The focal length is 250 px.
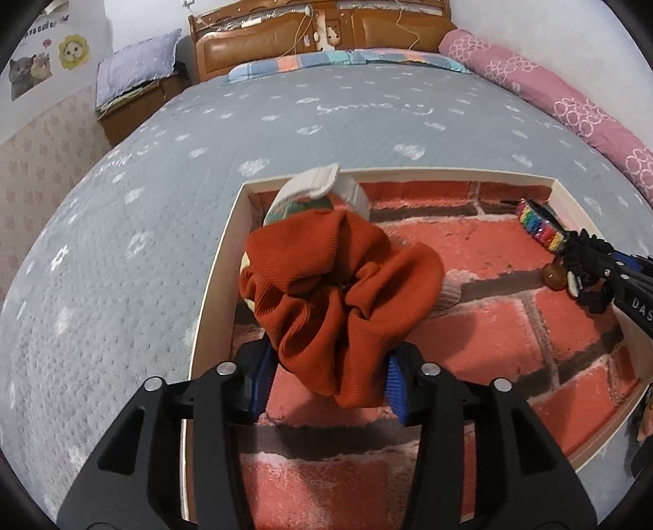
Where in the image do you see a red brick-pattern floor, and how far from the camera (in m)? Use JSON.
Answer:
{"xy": [510, 334], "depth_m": 0.125}

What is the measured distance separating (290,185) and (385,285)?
0.250 feet

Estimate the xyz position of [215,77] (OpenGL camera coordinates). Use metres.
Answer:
(-0.703, 1.156, -1.171)

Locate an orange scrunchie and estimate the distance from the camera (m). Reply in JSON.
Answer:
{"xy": [339, 294], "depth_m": 0.093}

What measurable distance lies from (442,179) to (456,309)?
11.7 cm

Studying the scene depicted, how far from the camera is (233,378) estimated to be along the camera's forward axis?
7.2 centimetres

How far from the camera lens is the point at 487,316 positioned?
0.136 meters

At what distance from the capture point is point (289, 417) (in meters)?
0.112

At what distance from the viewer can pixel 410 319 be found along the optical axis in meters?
0.083

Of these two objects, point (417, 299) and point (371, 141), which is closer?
point (417, 299)

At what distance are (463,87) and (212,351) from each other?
0.984 m

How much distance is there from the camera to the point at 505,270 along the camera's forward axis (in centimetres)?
15.6

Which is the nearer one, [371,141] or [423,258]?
[423,258]

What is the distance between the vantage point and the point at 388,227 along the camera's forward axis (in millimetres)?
192

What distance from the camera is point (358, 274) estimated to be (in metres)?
0.094

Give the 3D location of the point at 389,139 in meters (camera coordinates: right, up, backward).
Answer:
(0.085, 0.161, -0.305)

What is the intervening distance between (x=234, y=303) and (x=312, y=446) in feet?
0.325

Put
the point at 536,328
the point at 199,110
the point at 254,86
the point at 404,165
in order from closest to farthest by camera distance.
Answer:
the point at 536,328, the point at 404,165, the point at 199,110, the point at 254,86

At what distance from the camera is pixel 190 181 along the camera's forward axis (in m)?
0.284
